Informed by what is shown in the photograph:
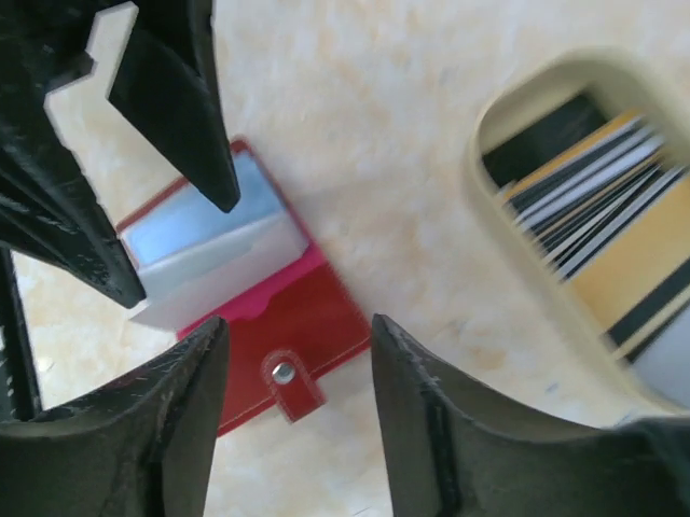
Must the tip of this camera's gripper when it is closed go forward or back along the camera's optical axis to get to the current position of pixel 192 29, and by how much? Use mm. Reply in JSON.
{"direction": "forward", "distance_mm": 24}

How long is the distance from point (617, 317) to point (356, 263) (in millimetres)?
141

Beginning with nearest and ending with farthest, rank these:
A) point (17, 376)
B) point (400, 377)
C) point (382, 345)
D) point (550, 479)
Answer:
point (550, 479), point (400, 377), point (382, 345), point (17, 376)

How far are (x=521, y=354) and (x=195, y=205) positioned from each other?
0.694 feet

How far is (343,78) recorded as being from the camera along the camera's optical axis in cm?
30.0

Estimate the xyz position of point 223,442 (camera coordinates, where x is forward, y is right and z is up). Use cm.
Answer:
(27.7, -7.4, -11.1)

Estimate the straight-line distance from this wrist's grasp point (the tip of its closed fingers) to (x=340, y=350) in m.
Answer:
0.101

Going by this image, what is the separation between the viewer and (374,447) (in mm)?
271

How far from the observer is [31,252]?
0.157 m

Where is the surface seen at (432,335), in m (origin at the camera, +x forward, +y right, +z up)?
(0.277, 0.051, -0.045)

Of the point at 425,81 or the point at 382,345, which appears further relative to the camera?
the point at 425,81

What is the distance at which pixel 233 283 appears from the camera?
266 mm

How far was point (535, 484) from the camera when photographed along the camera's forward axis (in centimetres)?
5.1

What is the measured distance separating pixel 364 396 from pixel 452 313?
7.1cm

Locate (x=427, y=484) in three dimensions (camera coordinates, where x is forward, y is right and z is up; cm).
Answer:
(8.0, 1.4, -3.9)

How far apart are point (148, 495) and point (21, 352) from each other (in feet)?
0.949

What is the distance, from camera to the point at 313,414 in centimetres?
27.6

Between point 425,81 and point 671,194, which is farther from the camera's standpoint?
point 425,81

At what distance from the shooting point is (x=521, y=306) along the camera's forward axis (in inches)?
10.87

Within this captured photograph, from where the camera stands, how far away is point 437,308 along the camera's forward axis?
27.9cm

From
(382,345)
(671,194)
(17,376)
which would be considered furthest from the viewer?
(17,376)

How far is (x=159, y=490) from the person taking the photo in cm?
7.3

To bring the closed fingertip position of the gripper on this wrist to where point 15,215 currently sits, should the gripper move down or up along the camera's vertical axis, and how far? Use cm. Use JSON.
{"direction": "up", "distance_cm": 3.6}

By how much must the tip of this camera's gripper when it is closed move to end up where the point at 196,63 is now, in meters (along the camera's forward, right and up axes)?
(0.031, -0.043, 0.098)

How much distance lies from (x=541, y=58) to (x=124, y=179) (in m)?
0.276

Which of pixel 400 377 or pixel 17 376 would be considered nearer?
pixel 400 377

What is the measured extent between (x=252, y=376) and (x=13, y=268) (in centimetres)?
19.1
